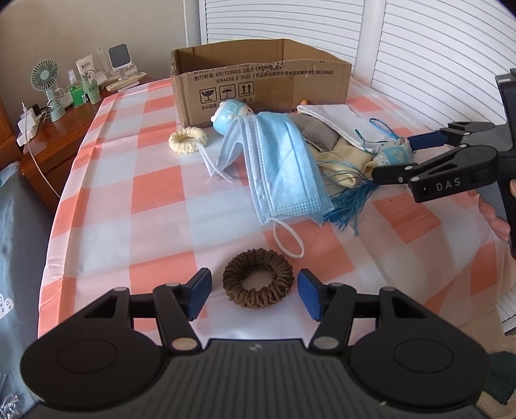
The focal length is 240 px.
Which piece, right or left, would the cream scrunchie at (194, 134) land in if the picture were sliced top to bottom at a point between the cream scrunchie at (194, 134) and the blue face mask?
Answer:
Left
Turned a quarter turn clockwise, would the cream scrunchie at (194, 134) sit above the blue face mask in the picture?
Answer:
Yes
